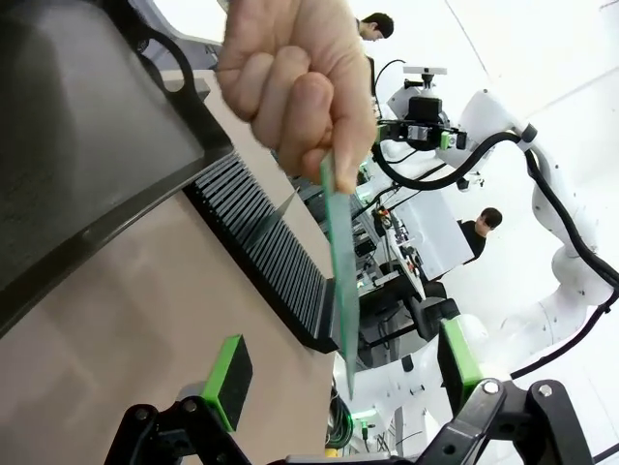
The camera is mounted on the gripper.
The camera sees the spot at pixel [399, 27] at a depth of 299.3 centimeters.
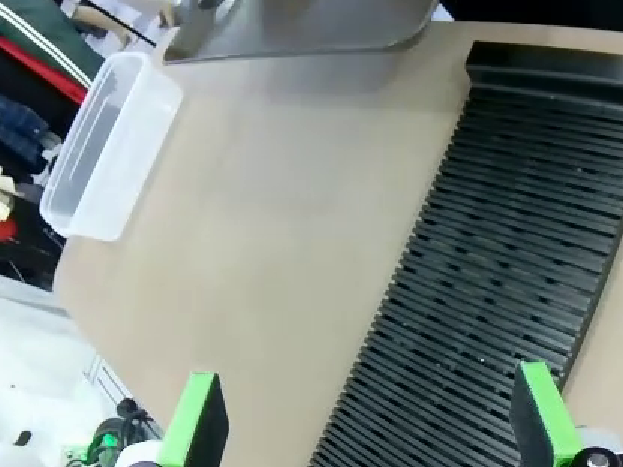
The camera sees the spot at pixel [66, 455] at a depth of 93.8 centimeters.
